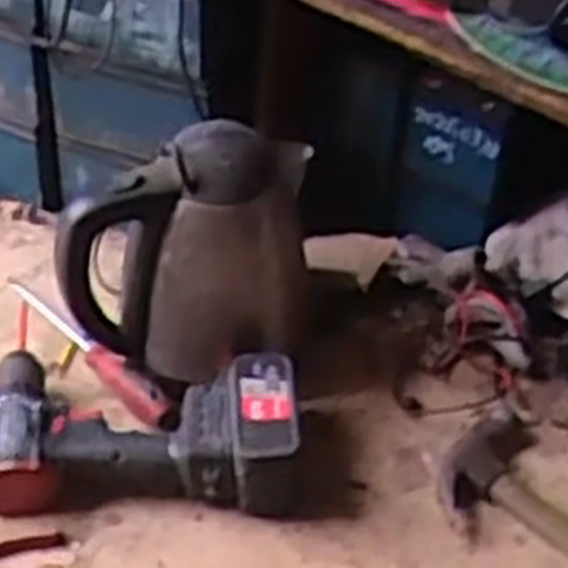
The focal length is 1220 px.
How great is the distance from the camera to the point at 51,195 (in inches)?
49.05

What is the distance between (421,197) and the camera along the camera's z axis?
1.180m

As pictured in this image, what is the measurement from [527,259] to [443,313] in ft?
0.326

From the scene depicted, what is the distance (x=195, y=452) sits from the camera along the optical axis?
3.112 ft

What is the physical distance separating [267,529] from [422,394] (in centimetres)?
20.2

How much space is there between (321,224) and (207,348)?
23.0 centimetres

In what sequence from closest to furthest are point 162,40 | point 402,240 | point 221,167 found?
point 221,167 → point 162,40 → point 402,240

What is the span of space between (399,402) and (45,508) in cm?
31.3

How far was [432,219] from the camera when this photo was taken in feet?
3.888

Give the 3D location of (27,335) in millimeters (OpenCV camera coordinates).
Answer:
(-226, 46, 1117)

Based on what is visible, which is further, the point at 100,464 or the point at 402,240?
the point at 402,240

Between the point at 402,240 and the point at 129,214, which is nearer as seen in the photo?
the point at 129,214

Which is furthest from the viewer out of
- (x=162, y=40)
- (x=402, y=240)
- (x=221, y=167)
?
(x=402, y=240)

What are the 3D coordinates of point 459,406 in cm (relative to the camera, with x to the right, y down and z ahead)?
(15.4, 10.9, 106.9)

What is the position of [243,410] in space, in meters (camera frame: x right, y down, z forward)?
(-0.031, 0.100, 0.976)

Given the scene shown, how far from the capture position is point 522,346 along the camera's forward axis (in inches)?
43.08

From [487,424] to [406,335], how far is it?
5.25 inches

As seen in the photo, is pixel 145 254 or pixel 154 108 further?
pixel 154 108

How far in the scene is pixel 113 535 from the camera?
957 mm

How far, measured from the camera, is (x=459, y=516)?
972mm

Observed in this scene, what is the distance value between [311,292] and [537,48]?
31.6 centimetres

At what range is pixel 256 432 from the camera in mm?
953

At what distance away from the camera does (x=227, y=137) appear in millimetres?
949
